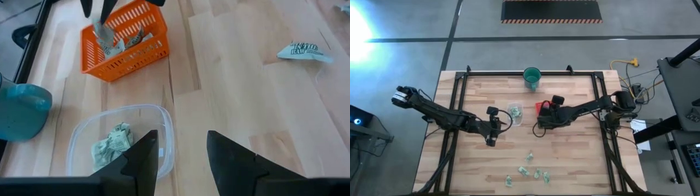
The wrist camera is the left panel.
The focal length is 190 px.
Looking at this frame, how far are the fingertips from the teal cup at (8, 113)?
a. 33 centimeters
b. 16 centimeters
a. 33 centimeters

